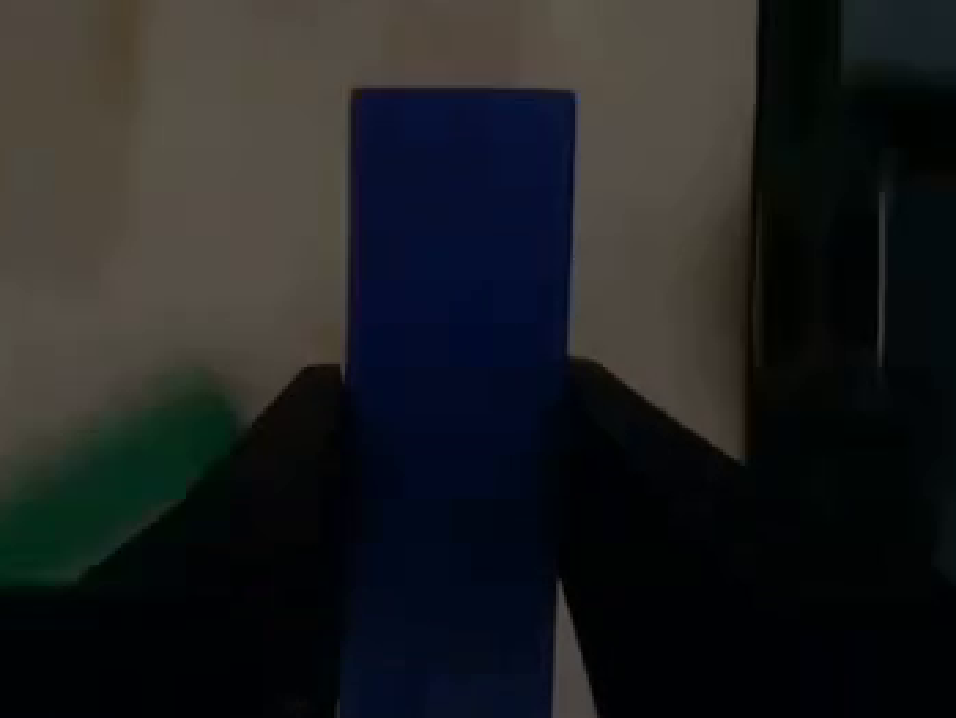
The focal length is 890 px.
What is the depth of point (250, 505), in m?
0.069
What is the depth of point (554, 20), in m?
0.206
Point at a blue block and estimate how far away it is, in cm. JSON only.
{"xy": [461, 275], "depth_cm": 8.9}
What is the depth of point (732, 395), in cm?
19.7
